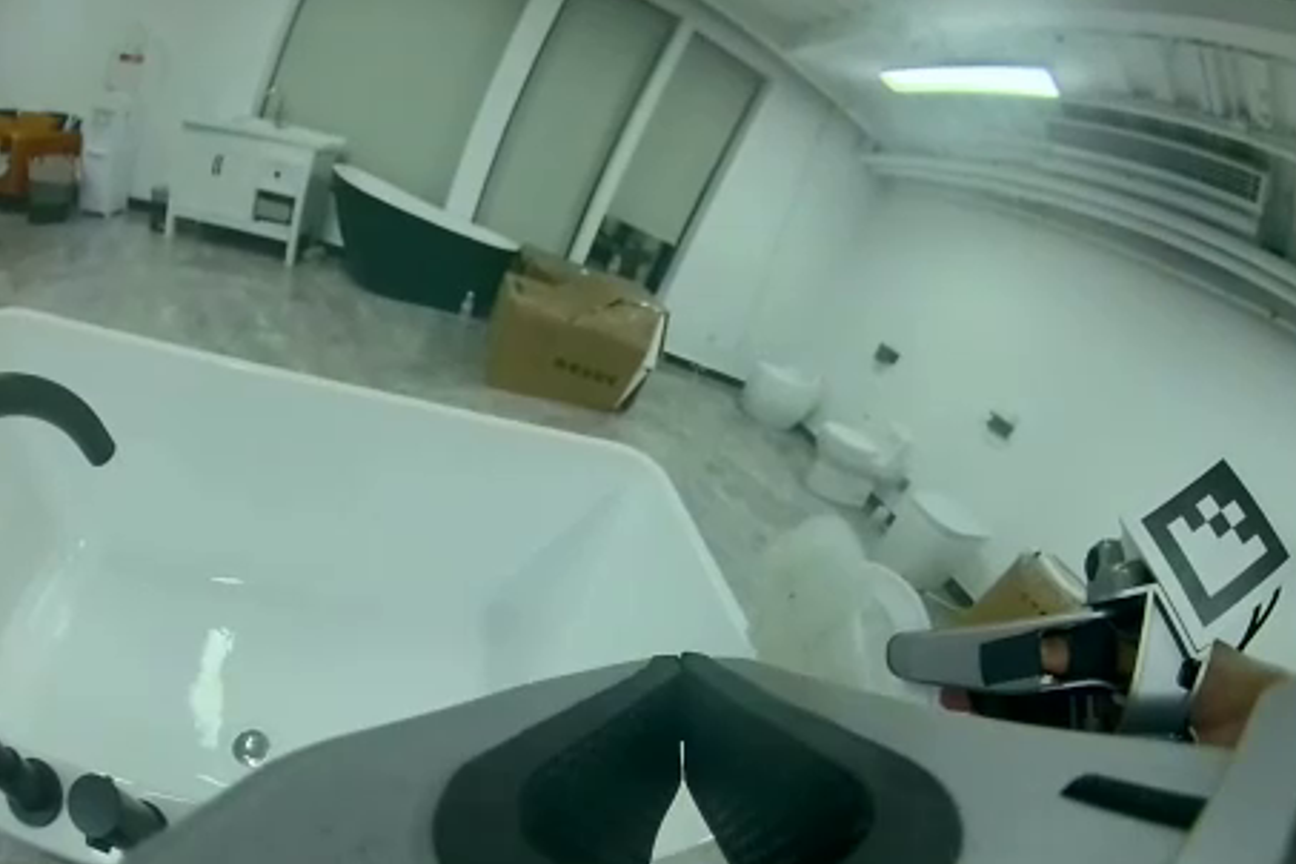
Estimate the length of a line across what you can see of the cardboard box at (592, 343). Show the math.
Real size ≈ 83.5 cm
Endpoints: (496, 311), (653, 363)
Size in pixels = √((653 − 496)² + (363 − 311)²) = 165 px
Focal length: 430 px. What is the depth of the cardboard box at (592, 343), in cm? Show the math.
Depth = focal length × real size ÷ size in pixels = 430 × 83.5 ÷ 165 = 217.6 cm
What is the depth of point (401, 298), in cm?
239.6
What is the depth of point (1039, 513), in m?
2.16
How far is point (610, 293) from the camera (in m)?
2.15
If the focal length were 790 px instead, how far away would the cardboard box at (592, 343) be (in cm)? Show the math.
Depth = focal length × real size ÷ size in pixels = 790 × 83.5 ÷ 165 = 399.8 cm
